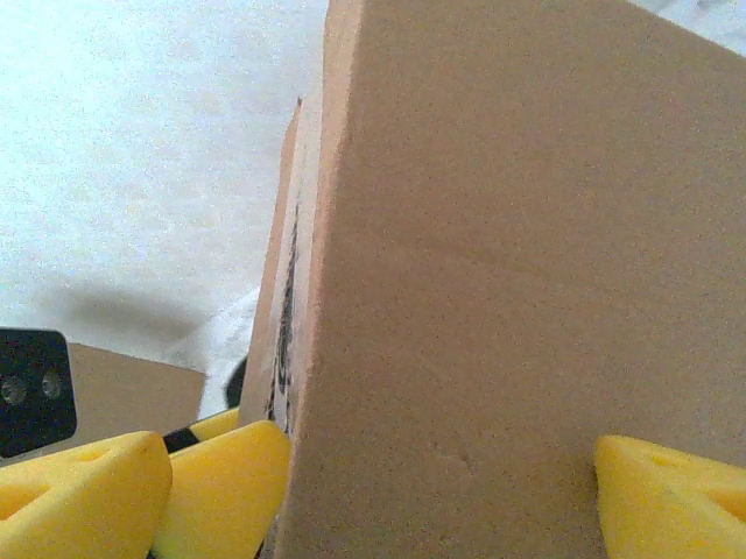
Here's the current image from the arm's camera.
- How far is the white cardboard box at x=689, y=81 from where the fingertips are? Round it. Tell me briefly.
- I don't see any white cardboard box in this image.
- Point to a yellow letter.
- I can't tell, because I don't see any yellow letter.
